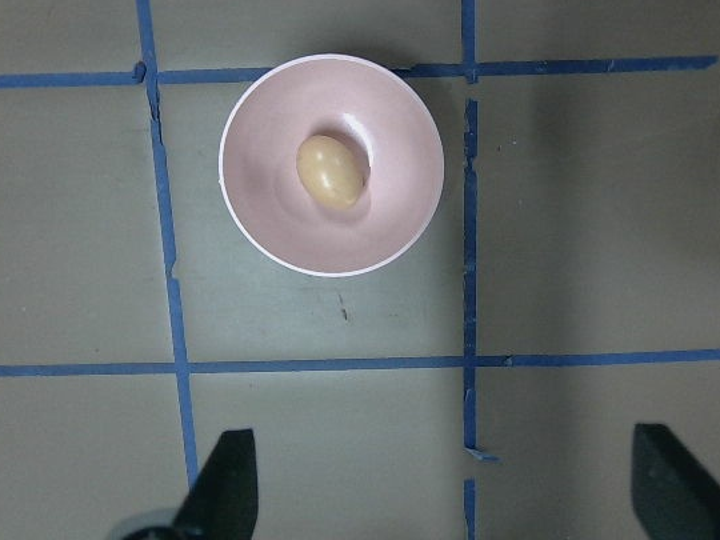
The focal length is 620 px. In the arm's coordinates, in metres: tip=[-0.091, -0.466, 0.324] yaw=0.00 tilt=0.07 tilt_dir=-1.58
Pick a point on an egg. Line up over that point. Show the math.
Egg: pixel (330, 174)
Spot straight below the gripper: (412, 237)
Error right in the picture ≈ -0.058 m
Error up in the picture ≈ 0.041 m
Picture right, in the arm's axes = (cos(yaw), sin(yaw)) = (cos(0.00), sin(0.00)) = (1.000, 0.000)
Picture up, in the arm's axes = (-sin(yaw), cos(yaw)) = (0.000, 1.000)
Move = error right * picture right + error up * picture up = -0.058 * (1.000, 0.000) + 0.041 * (0.000, 1.000) = (-0.058, 0.041) m
New position = tip + move = (-0.091, -0.466) + (-0.058, 0.041) = (-0.149, -0.425) m
Distance to move = sqrt((-0.058)^2 + 0.041^2) = 0.071 m
Lined up before the move (within 0.02 m)? 0.071 >= 0.02, so no
